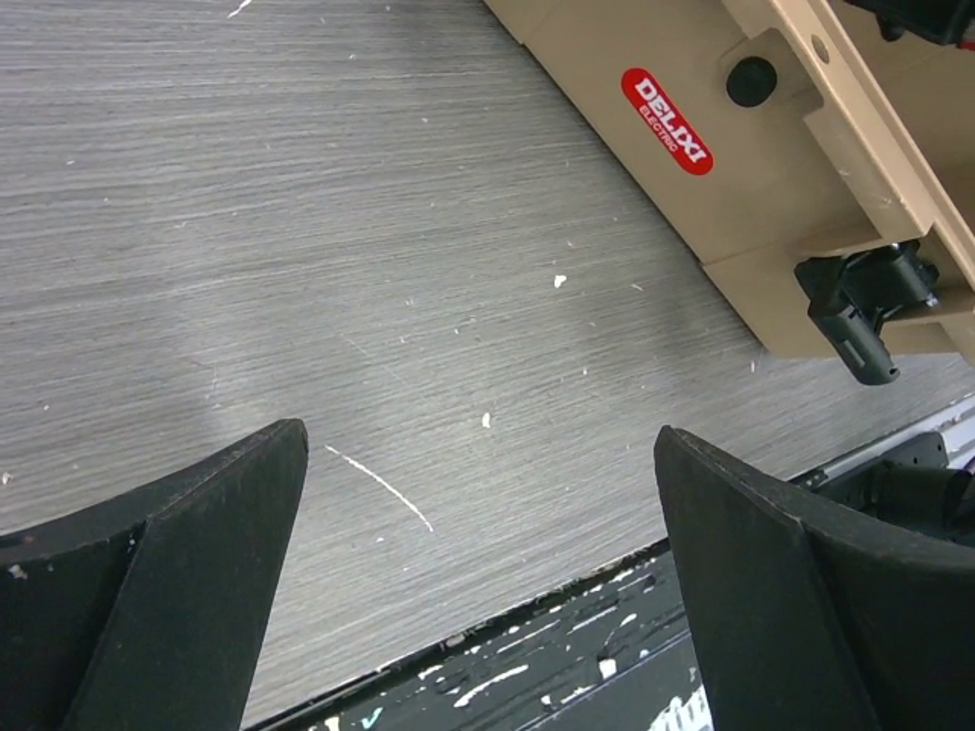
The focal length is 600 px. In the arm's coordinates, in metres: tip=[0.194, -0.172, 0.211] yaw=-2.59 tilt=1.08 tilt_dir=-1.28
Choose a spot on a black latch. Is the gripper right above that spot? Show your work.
Black latch: at (858, 290)
Spot straight below the gripper: (324, 442)
Offset right in the picture ≈ 0.258 m
Offset up in the picture ≈ 0.085 m
Picture right, in the arm's axes = (cos(yaw), sin(yaw)) = (cos(-2.59), sin(-2.59)) = (-0.852, -0.524)
Picture up, in the arm's axes = (-sin(yaw), cos(yaw)) = (0.524, -0.852)
Move = offset right · picture right + offset up · picture up = 0.258 · (-0.852, -0.524) + 0.085 · (0.524, -0.852) = (-0.175, -0.208) m
Goal = tip + move = (0.194, -0.172) + (-0.175, -0.208) = (0.019, -0.380) m
Distance to move = √((-0.175)² + (-0.208)²) = 0.272 m
Lined up (within 0.02 m)? 0.272 ≥ 0.02, so no
